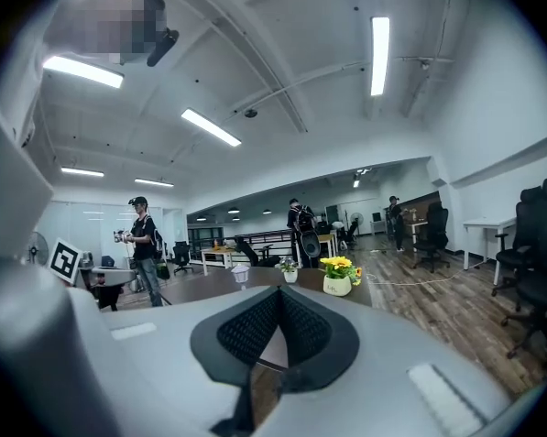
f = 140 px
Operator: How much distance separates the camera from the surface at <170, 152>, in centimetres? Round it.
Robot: 335 centimetres
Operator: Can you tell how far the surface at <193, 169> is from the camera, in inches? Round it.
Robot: 180 inches
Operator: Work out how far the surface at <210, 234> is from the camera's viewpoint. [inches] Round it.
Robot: 219 inches
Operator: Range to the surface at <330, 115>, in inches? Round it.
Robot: 99 inches
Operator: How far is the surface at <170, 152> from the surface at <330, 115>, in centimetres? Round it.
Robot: 443 centimetres
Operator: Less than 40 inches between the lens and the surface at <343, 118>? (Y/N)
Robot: N
